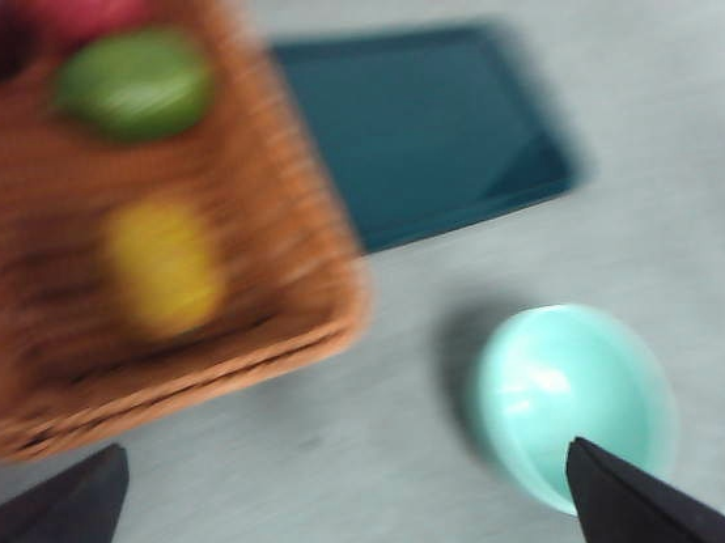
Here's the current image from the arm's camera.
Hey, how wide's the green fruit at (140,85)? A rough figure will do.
5 cm.
